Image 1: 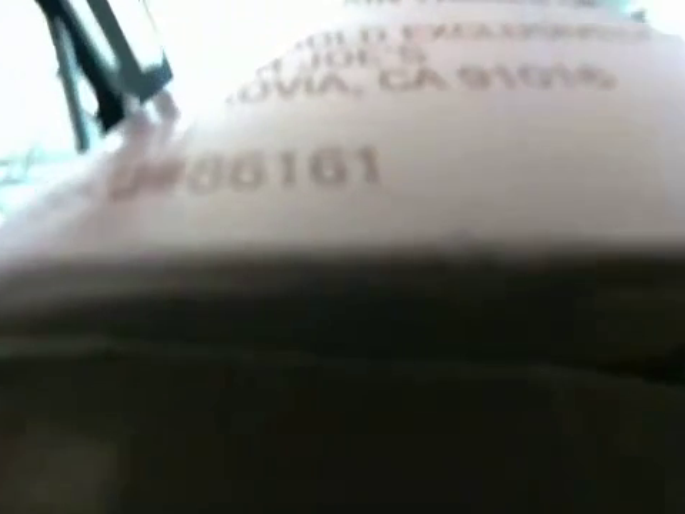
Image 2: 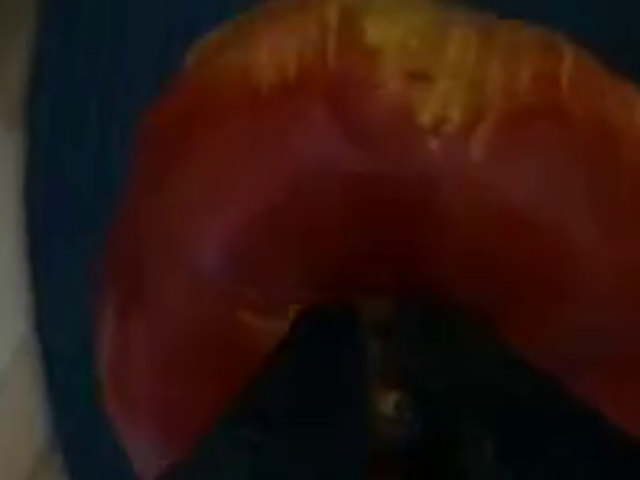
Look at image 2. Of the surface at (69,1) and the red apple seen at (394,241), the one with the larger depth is the surface at (69,1).
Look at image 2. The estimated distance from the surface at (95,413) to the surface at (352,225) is 0.10 metres.
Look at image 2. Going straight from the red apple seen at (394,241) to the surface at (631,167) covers 0.03 metres.
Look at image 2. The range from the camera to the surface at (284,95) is 0.10 metres.
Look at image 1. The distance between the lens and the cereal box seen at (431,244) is 0.04 metres.
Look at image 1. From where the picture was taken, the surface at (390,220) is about 0.05 metres away.
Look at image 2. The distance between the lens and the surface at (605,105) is 0.11 metres.
